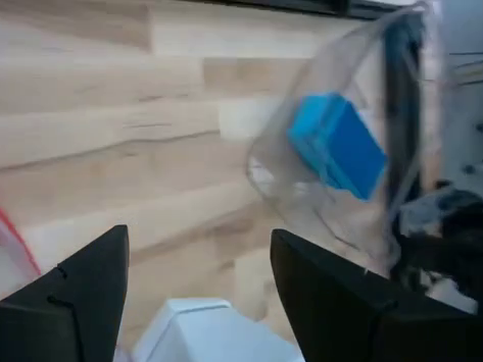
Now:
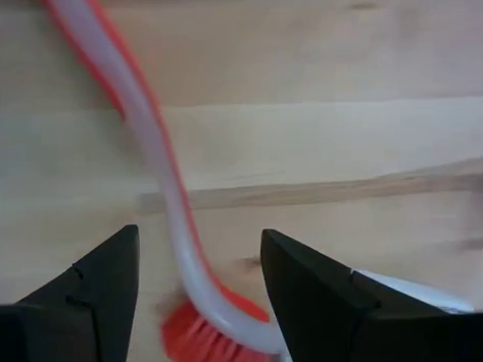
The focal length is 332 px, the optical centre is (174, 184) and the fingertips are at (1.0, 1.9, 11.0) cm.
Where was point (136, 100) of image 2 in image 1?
[2, 230]
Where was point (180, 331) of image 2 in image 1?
out of view
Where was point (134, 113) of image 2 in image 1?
[3, 238]
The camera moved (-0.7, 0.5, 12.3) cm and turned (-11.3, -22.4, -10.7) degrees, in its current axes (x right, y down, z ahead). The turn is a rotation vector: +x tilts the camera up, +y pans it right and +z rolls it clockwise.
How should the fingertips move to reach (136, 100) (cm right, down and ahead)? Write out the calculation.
In image 1: (2, 230)
Lens distortion: small
Without the rotation = (2, 230) rotated by (11.3, 22.4, 10.7) degrees = (146, 145)
Disparity in y = 145 - 100 = 45 px
Pixels from centre = 145 - 184 = -39 px
Depth = (focal length * move down - pixels from centre * move ahead) / disparity = (332 * 0.5 - (-39) * 12.3) / 45 = (166 - (-479.7)) / 45 = 645.7 / 45 = 14.3 cm
Right of the camera = (x - centre x) * depth / focal length = (136 - 174) * 14.3 / 332 = -1.6 cm
Down from the camera = (y - centre y) * depth / focal length = (100 - 184) * 14.3 / 332 = -3.6 cm
From the fingertips = (right, down, depth) - fingertips = (-1.6, -3.6, 14.3) - (1.0, 1.9, 11.0) = (-2.6, -5.5, 3.3) cm
Between the fingers? no
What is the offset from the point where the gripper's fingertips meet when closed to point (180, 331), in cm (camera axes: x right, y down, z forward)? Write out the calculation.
In image 1: out of view, so can't triangulate
Depth ~ 17.6 cm
Right of the camera = (x - centre x) * depth / focal length = (180 - 174) * 17.6 / 332 = 0.3 cm
Down from the camera = (y - centre y) * depth / focal length = (331 - 184) * 17.6 / 332 = 7.8 cm
From the fingertips = (right, down, depth) - fingertips = (0.3, 7.8, 17.6) - (1.0, 1.9, 11.0) = (-0.7, 5.9, 6.6) cm
Between the fingers? no
